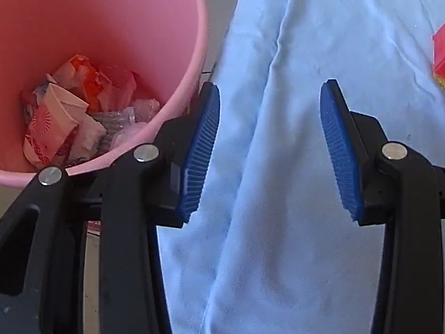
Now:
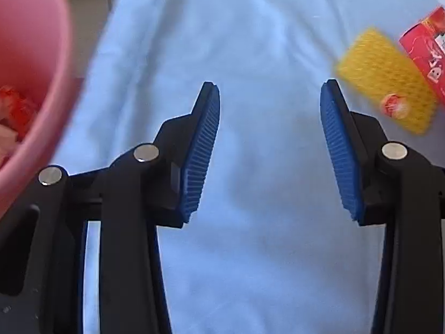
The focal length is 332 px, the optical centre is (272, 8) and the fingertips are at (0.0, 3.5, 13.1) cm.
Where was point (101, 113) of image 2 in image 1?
[243, 87]
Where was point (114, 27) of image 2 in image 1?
[245, 11]
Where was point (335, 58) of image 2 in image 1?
[431, 64]
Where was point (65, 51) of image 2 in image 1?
[204, 25]
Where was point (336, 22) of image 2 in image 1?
[430, 33]
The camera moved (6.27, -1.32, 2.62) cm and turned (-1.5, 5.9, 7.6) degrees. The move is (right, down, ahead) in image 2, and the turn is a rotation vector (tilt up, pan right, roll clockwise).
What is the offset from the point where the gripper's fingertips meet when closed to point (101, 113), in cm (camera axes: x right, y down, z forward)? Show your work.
Match in image 1: (243, 87)
Lens distortion: too large to triangulate
Depth: about 15.6 cm
Right of the camera: about -9.2 cm
Down from the camera: about 5.7 cm
Offset = (right, down, depth) - fingertips = (-9.2, 5.7, 15.6) - (0.0, 3.5, 13.1) = (-9.2, 2.2, 2.5) cm
Between the fingers? no
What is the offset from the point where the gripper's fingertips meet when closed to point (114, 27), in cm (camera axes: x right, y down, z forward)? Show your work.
Match in image 1: (245, 11)
Lens distortion: too large to triangulate
Depth: about 20.1 cm
Right of the camera: about -10.4 cm
Down from the camera: about 1.3 cm
Offset = (right, down, depth) - fingertips = (-10.4, 1.3, 20.1) - (0.0, 3.5, 13.1) = (-10.4, -2.2, 7.0) cm
Between the fingers? no
